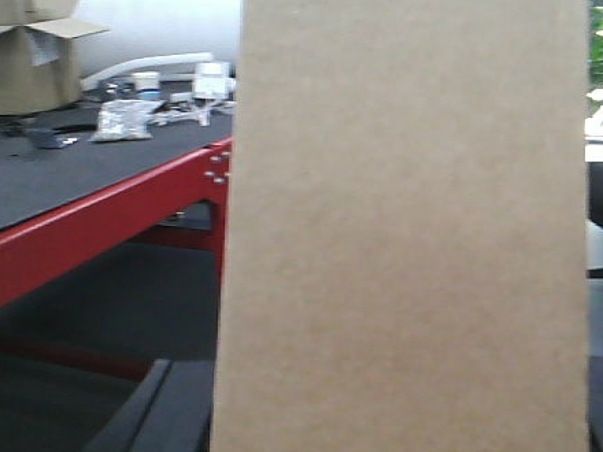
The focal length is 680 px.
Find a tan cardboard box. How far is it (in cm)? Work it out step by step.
Pixel: (407, 240)
Edge pixels: (228, 239), (584, 239)
Apparent size = 584 - 228 = 356 px
True size ≈ 4.5 cm
Distance from the camera = focal length · true size / apparent size = 680 · 4.5 / 356 = 8.6 cm
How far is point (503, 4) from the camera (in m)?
0.088
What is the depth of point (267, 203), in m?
0.087
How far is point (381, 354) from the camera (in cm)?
8.7
